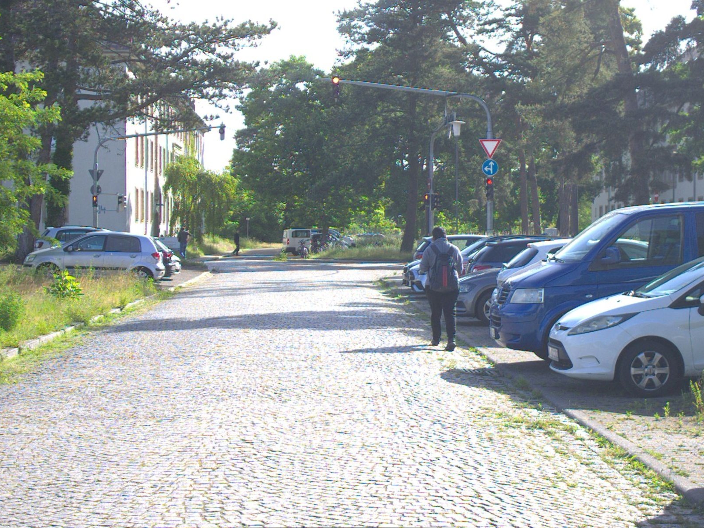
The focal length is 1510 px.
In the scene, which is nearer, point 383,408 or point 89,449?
point 89,449

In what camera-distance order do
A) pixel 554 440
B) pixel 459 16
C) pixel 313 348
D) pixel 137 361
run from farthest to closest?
1. pixel 459 16
2. pixel 313 348
3. pixel 137 361
4. pixel 554 440

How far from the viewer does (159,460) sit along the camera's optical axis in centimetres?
999

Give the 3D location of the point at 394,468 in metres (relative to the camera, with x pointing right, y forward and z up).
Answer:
(0.28, 9.78, -1.32)

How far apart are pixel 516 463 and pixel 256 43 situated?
5351cm

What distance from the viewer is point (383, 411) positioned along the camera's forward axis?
528 inches

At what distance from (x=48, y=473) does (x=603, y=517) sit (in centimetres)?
353

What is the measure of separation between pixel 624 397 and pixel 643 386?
38cm

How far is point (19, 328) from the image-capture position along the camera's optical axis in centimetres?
2075

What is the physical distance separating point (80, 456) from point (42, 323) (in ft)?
39.5

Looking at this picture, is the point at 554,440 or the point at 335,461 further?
the point at 554,440

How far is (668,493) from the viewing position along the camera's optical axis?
380 inches

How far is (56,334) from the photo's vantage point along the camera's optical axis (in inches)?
857

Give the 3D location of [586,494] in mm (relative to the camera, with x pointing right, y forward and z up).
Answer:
(1433, 9257, -1403)

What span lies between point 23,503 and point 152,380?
7117mm

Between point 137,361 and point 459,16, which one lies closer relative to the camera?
point 137,361

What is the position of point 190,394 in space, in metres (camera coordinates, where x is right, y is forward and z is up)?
(-1.52, 14.17, -1.22)

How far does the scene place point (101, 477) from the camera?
928 centimetres

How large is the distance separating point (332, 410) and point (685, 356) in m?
3.81

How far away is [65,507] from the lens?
8.26 metres

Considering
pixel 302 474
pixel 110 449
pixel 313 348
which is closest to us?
pixel 302 474

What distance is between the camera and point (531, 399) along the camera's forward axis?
1497cm

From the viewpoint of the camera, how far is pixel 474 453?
426 inches
